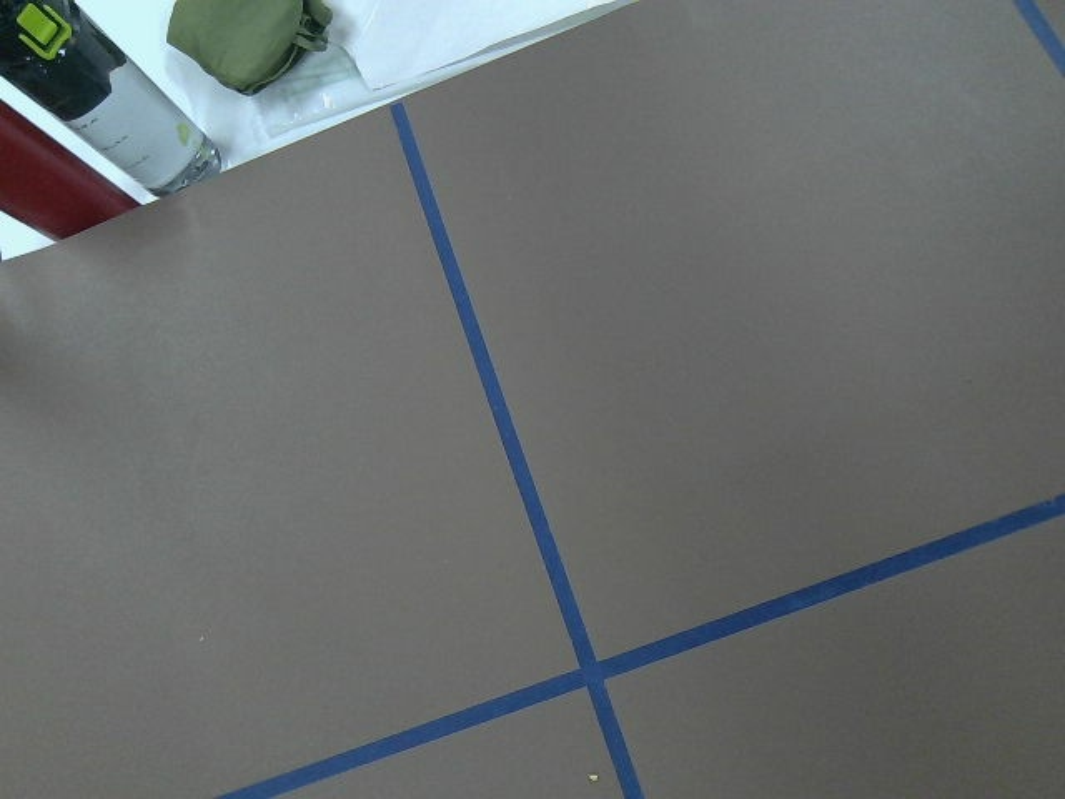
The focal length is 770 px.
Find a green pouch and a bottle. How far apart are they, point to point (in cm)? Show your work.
Green pouch: pixel (252, 37), depth ~ 63.6 cm
Bottle: pixel (102, 100), depth ~ 54.7 cm
Difference across the image ~ 11.4 cm
Depth difference = 63.6 - 54.7 = 8.9 cm
Straight-line distance = sqrt(difference across the image**2 + depth difference**2) = sqrt(11.4**2 + 8.9**2) = 14.5 cm
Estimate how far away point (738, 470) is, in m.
0.45
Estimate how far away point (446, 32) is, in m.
0.65
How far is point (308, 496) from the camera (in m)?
0.48
